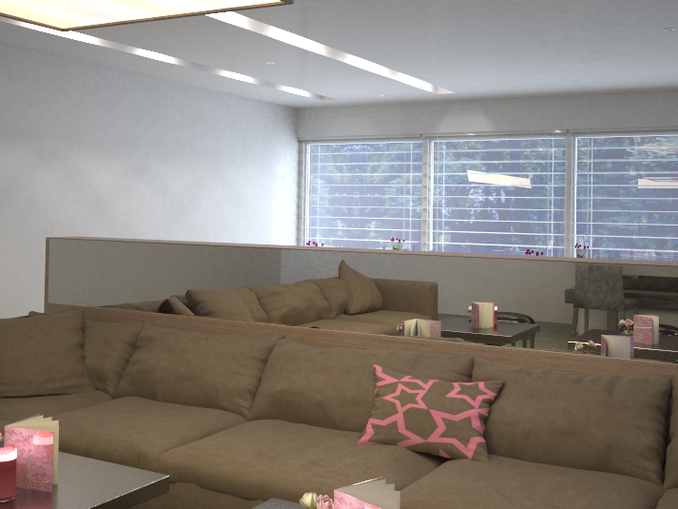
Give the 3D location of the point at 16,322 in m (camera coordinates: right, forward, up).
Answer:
(-1.35, 3.54, -0.28)

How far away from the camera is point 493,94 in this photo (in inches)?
369

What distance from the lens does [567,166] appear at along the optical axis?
9.41m

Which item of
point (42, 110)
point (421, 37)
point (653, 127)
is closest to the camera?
point (421, 37)

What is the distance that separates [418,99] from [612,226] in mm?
2643

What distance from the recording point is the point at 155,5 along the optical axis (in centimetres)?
301

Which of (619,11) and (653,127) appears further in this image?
(653,127)

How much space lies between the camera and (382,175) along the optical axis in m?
10.6

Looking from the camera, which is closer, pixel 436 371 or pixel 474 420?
pixel 474 420

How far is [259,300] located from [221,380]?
0.44m

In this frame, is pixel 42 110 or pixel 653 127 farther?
pixel 653 127

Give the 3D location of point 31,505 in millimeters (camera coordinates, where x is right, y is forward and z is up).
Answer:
(-773, 2169, -629)

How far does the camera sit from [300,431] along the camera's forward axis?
298 centimetres

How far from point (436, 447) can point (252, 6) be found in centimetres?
165

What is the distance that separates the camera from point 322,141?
35.8ft

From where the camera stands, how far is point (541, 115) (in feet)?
31.0

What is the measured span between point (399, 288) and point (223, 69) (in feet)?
17.3

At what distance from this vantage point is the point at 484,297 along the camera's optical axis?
3.10 meters

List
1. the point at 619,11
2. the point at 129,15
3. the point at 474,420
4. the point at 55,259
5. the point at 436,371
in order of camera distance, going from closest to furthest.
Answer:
the point at 474,420
the point at 436,371
the point at 129,15
the point at 55,259
the point at 619,11

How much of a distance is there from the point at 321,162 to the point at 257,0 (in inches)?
320

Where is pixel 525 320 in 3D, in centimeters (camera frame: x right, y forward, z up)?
(66, 303, -23)

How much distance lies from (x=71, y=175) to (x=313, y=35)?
277 centimetres

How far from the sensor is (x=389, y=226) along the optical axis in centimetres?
1058
